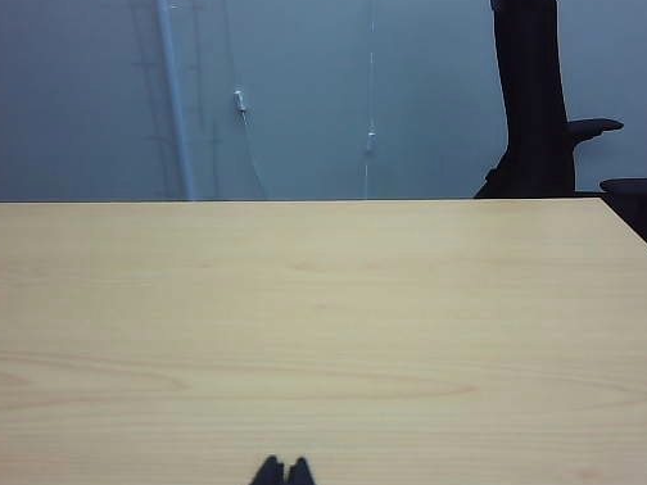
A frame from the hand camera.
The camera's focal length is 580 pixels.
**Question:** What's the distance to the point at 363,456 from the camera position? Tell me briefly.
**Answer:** Roughly 33.7 cm.

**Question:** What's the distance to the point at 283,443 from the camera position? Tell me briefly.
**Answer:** Roughly 35.0 cm.

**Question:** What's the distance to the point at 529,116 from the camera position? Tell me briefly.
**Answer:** Roughly 131.3 cm.

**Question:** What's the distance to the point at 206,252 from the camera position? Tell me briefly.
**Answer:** Roughly 61.7 cm.

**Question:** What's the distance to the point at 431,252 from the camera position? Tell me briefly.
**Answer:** Roughly 59.9 cm.

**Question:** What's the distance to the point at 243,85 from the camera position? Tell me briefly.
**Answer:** Roughly 194.4 cm.

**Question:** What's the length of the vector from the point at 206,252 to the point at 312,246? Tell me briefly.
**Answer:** Around 11.2 cm, point to point.

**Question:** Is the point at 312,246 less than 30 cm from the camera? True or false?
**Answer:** False.

